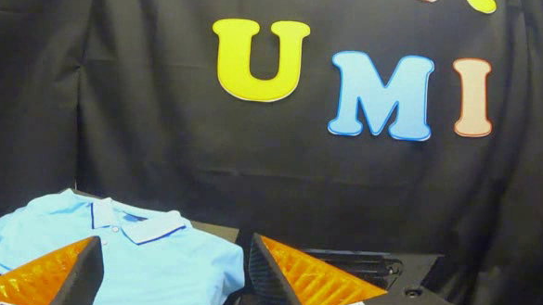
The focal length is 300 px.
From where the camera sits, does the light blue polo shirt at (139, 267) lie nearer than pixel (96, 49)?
Yes.
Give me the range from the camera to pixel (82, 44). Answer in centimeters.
Approximately 85.7 centimeters.
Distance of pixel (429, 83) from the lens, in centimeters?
Approximately 89.7 centimeters.
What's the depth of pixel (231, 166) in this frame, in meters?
Approximately 1.010 meters.
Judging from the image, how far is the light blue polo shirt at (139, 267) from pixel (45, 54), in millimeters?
Approximately 861 millimeters.
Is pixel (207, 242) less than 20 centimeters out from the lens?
No.
